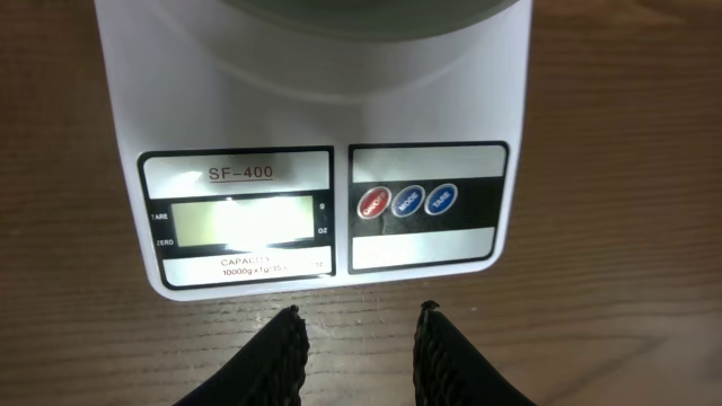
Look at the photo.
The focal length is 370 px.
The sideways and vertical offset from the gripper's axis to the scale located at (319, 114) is 15 millimetres left and 43 millimetres up.
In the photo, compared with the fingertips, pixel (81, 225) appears higher.
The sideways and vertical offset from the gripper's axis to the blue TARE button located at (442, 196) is 33 millimetres right and 7 millimetres up.
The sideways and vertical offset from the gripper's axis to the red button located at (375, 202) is 5 millimetres right and 7 millimetres up.
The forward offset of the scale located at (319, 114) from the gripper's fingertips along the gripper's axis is 62 millimetres.
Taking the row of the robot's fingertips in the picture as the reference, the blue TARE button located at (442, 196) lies above it.
